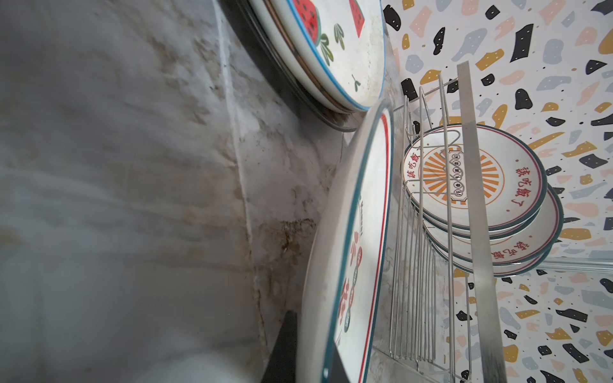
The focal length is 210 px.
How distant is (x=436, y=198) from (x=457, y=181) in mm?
42

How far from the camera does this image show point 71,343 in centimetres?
7.1

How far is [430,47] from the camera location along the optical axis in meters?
0.445

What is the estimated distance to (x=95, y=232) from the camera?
0.253 ft

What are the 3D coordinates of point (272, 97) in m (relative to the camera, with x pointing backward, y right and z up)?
(-0.150, -0.021, 0.068)

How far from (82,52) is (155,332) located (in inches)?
4.09

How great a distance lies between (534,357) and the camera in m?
0.623

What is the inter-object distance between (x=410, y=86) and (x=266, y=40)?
1.689ft

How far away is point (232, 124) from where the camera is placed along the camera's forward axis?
124mm

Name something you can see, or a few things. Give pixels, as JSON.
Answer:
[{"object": "dish rack", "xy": [414, 265]}]

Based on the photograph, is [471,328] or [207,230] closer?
[207,230]

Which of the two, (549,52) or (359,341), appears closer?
(359,341)

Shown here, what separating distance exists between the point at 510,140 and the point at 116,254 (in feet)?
1.539

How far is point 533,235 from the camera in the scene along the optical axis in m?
0.344

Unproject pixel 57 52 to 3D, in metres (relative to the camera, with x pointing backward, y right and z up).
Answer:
(-0.073, -0.083, 0.048)

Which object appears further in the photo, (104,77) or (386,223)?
(386,223)

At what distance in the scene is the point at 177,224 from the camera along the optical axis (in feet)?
0.319

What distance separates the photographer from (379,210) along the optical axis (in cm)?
19.8
